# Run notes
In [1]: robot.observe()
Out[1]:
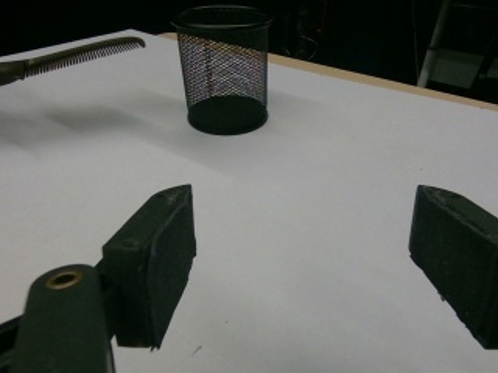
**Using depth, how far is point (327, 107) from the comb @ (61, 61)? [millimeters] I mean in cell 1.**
Around 263 mm.

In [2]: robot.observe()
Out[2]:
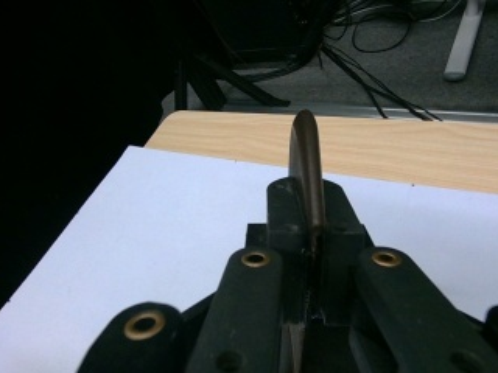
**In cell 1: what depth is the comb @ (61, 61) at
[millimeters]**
The depth is 315 mm.

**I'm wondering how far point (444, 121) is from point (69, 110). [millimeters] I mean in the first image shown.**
397 mm

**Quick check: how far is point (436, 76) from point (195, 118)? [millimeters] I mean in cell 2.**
Straight line: 1076 mm.

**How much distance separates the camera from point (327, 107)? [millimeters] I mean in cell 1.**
It's about 371 mm away.

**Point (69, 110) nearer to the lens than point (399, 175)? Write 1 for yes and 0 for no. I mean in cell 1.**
0

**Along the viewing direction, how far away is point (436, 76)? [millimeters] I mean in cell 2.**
1205 mm from the camera.

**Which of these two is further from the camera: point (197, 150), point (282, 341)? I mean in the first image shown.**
My answer is point (197, 150).

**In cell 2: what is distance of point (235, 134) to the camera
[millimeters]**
The camera is 467 mm from point (235, 134).

